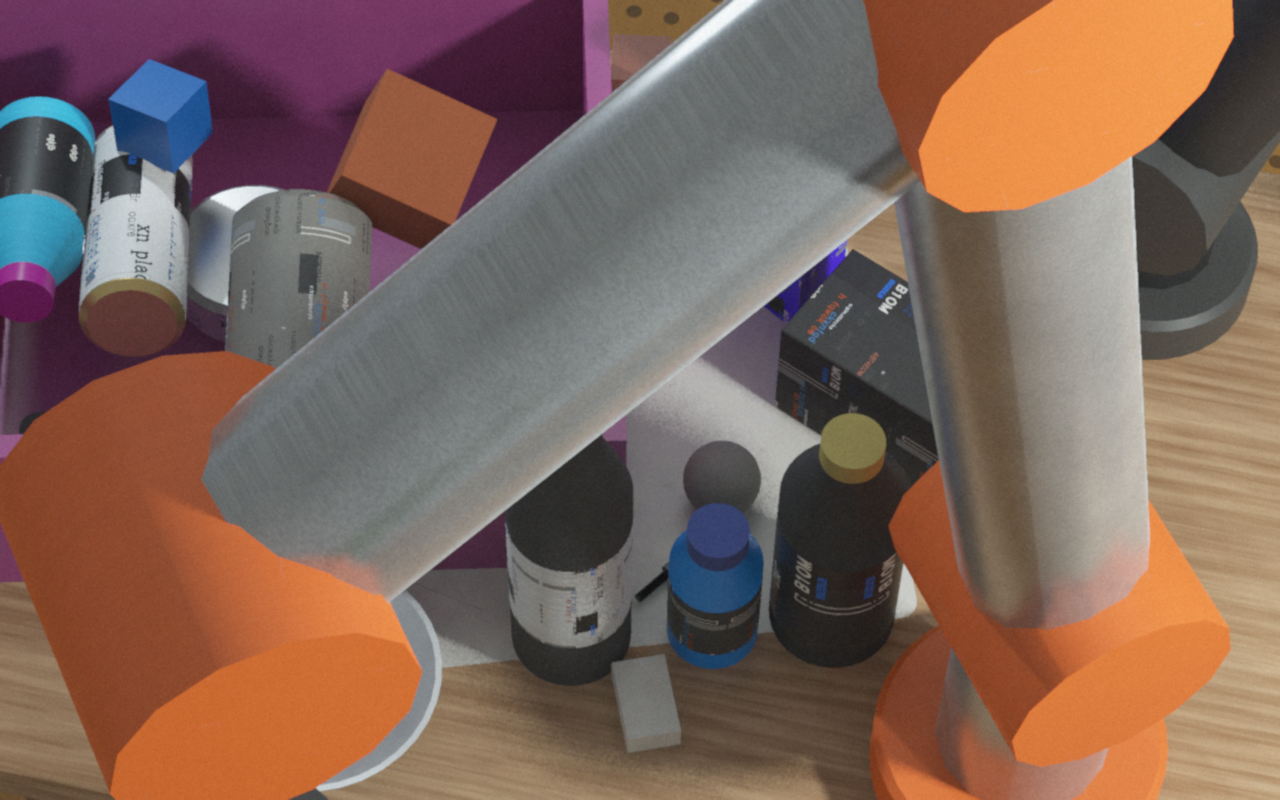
Prompt: If I'm looking through this camera, how far away is the can seen at [134, 252]?
1) 3.51 metres
2) 1.08 metres
3) 2.37 metres
4) 1.60 metres
Response: 4

Prompt: i need the depth for the cube seen at [161, 115]
1) 1.62 metres
2) 3.55 metres
3) 17.00 metres
4) 7.77 metres
Response: 1

Prompt: what depth is the bottle seen at [41, 202] at
1) 1.60 metres
2) 3.50 metres
Response: 1

Prompt: Give me the depth of the spot at [871, 695].
1) 1.58 metres
2) 2.73 metres
3) 0.91 metres
Response: 1

Prompt: Give the depth of the spot at [159, 76] relative to the camera.
1) 0.92 metres
2) 1.64 metres
Response: 2

